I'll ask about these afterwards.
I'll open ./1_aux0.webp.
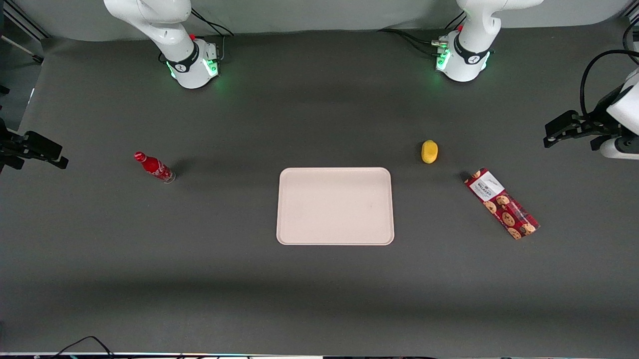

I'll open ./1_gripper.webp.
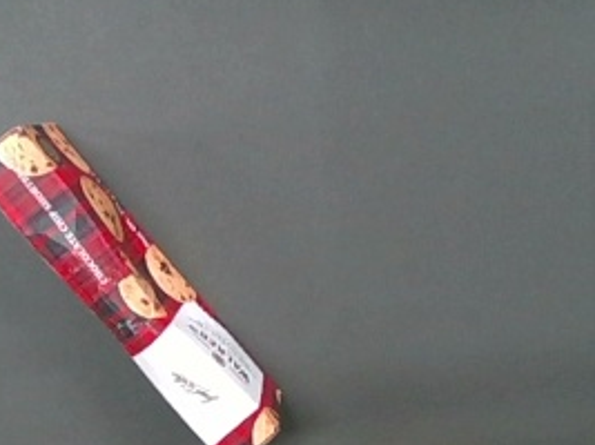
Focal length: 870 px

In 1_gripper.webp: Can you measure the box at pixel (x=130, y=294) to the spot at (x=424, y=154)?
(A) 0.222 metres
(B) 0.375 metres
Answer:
A
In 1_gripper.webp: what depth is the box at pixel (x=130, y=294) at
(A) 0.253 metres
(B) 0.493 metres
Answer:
B
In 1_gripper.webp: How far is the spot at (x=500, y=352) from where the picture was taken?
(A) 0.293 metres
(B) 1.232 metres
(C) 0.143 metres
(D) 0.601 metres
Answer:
D
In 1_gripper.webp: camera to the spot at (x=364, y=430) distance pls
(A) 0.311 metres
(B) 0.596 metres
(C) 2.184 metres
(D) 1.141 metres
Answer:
B
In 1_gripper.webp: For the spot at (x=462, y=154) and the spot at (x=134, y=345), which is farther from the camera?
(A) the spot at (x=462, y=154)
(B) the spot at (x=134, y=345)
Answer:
A
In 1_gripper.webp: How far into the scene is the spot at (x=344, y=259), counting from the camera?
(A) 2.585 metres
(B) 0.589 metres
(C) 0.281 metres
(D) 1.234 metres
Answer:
B
